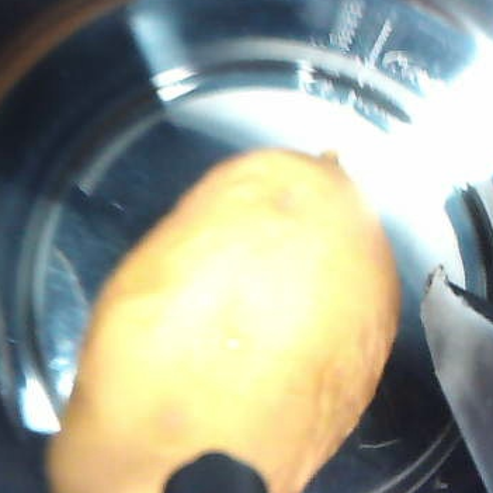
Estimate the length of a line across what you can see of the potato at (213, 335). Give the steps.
Real size ≈ 5.7 cm
Edges: (98, 298), (376, 389)
Apparent size = √((376 − 98)² + (389 − 298)²) = 293 px
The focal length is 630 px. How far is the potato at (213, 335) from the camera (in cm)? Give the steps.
Distance = focal length × real size ÷ apparent size = 630 × 5.7 ÷ 293 = 12.3 cm
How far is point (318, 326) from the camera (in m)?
0.115
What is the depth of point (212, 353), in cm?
11.4
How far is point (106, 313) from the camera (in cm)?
12.2
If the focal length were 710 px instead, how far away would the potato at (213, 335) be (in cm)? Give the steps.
Distance = focal length × real size ÷ apparent size = 710 × 5.7 ÷ 293 = 13.8 cm
